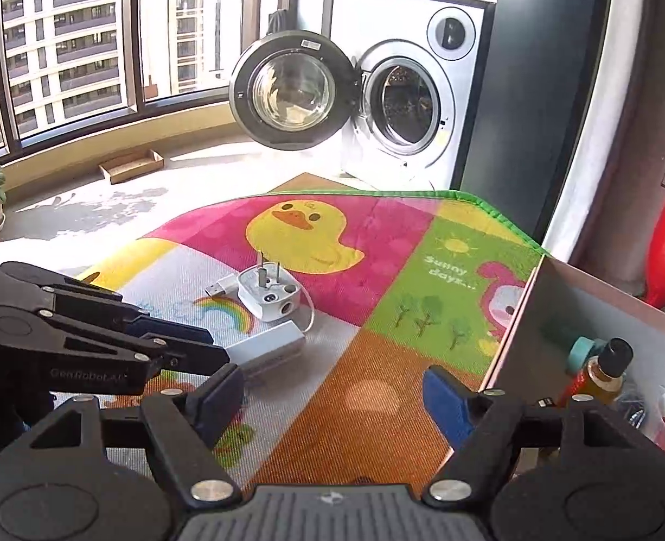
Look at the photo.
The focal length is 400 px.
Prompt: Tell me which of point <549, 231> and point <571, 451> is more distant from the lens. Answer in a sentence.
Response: Point <549, 231> is the farther one.

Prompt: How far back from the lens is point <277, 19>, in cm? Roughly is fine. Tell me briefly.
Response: About 172cm from the camera.

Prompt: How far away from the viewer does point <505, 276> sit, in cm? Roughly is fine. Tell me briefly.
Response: 37cm or so.

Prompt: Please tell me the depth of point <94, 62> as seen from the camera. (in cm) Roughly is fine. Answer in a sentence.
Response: That's 166cm.

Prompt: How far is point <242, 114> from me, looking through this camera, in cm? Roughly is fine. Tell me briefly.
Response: Roughly 149cm.

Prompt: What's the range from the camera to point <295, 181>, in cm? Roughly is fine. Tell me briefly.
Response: Close to 52cm.

